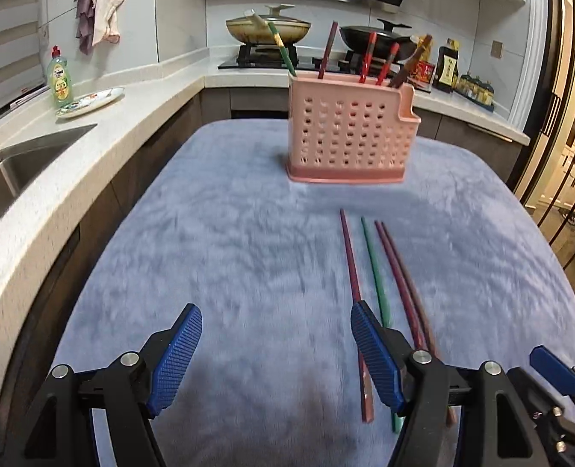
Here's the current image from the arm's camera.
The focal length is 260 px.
Which has more distance from the camera: the spot at column 144, row 340 or the spot at column 228, row 410?
Answer:
Of the spot at column 228, row 410 and the spot at column 144, row 340, the one with the larger depth is the spot at column 144, row 340.
Which has more distance from the camera: the spot at column 116, row 70 or the spot at column 143, row 335?
Answer:
Of the spot at column 143, row 335 and the spot at column 116, row 70, the one with the larger depth is the spot at column 116, row 70.
Which has more distance from the camera: the spot at column 420, row 47 or the spot at column 381, row 145?
Answer:
Of the spot at column 381, row 145 and the spot at column 420, row 47, the one with the larger depth is the spot at column 381, row 145.
How far back from the lens is the spot at column 357, row 183?
Answer:
The spot at column 357, row 183 lies at roughly 14.5 inches from the camera.
